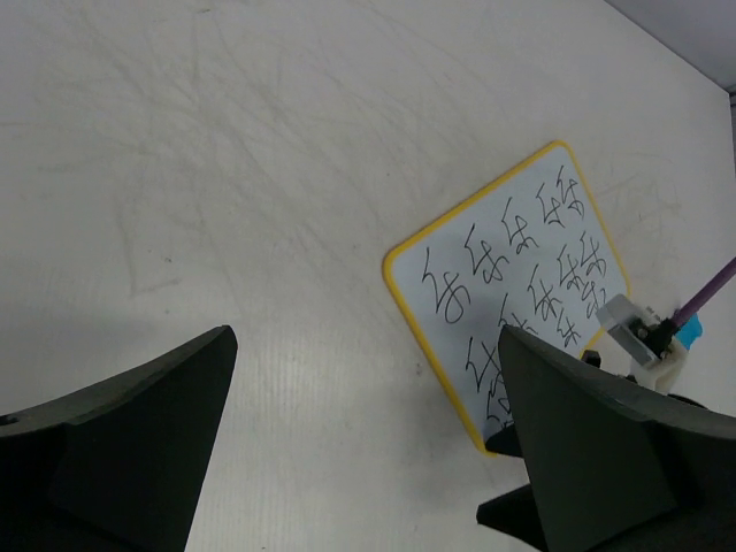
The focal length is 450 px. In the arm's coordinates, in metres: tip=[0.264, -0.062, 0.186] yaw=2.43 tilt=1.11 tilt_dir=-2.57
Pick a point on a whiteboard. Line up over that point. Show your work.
Whiteboard: pixel (522, 255)
Where the gripper would land: (238, 342)
Gap right in the image ≈ 0.276 m
Gap up in the image ≈ 0.089 m
Image right, in the arm's axes = (cos(yaw), sin(yaw)) = (cos(2.43), sin(2.43)) = (-0.757, 0.653)
Image up, in the arm's axes = (-sin(yaw), cos(yaw)) = (-0.653, -0.757)
Move = gap right × image right + gap up × image up = 0.276 × (-0.757, 0.653) + 0.089 × (-0.653, -0.757) = (-0.267, 0.113) m
Goal = tip + move = (0.264, -0.062) + (-0.267, 0.113) = (-0.003, 0.051) m
Length of the move = √((-0.267)² + 0.113²) = 0.290 m
Lined up before moving (within 0.02 m)? 0.290 ≥ 0.02, so no
